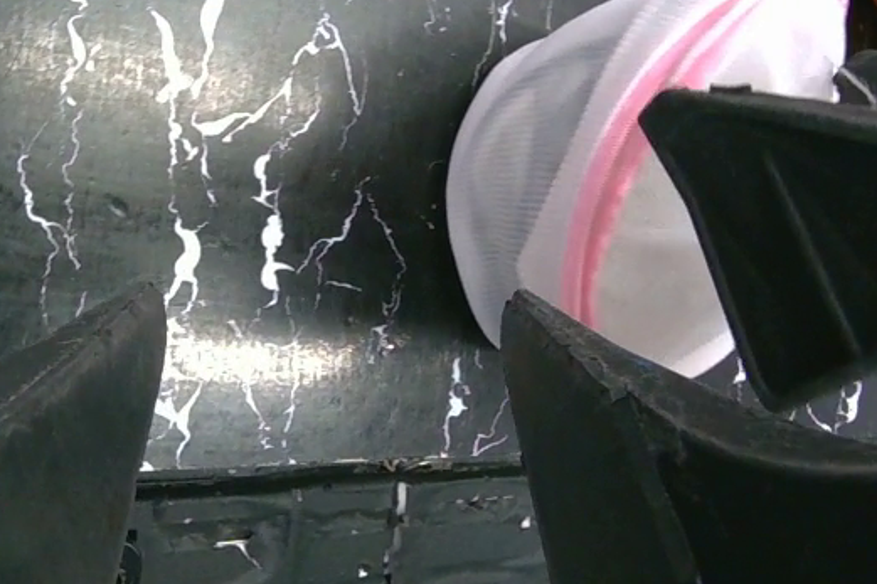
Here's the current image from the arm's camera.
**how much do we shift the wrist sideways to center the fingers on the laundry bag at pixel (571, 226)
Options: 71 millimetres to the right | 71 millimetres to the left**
71 millimetres to the right

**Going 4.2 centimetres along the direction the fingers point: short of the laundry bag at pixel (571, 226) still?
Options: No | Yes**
Yes

